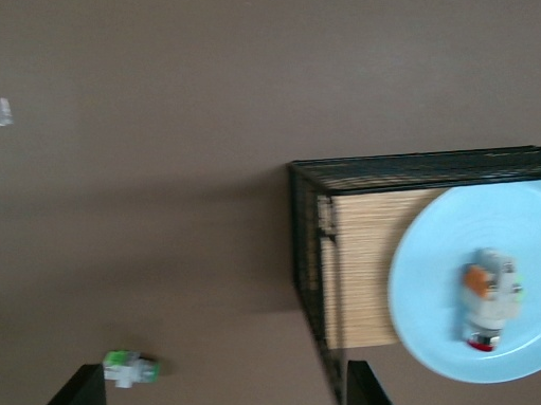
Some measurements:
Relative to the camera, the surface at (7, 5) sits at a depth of 44.4 centimetres.
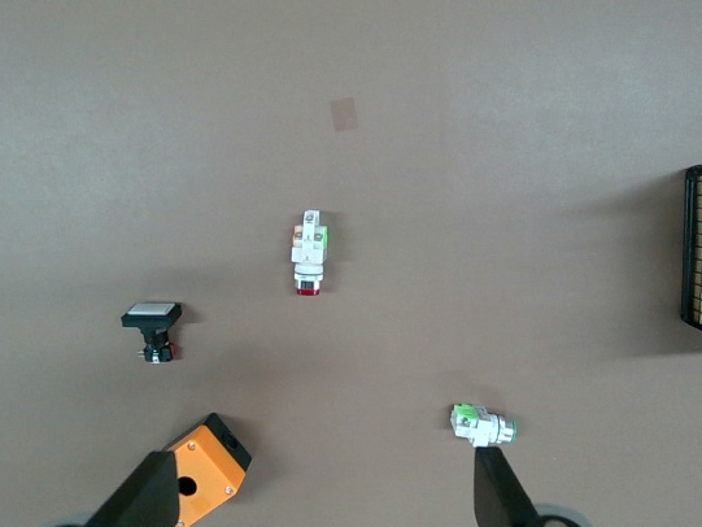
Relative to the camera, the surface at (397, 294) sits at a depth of 52.0 centimetres.
